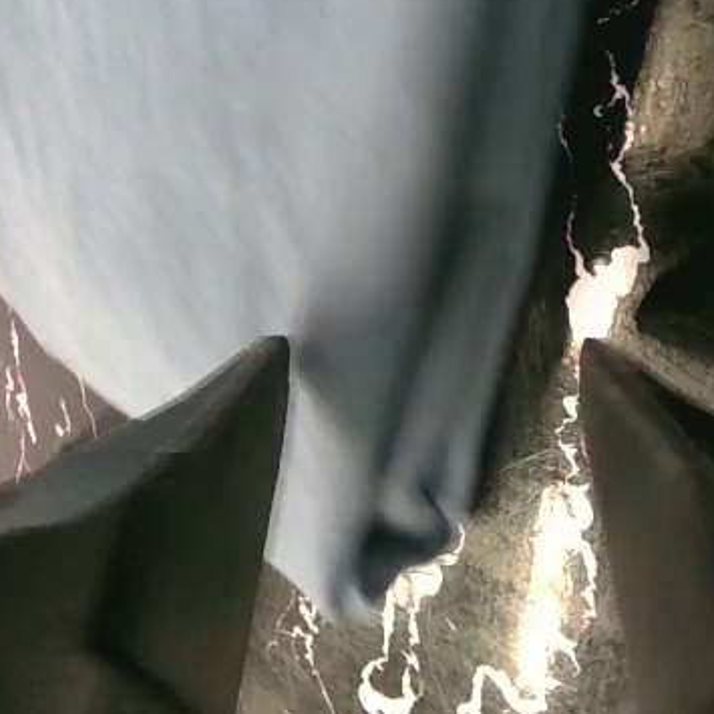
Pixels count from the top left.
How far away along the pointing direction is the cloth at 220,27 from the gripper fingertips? about 0.069 metres
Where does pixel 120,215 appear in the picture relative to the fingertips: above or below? above
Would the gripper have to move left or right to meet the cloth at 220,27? left
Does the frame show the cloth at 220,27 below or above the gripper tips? above
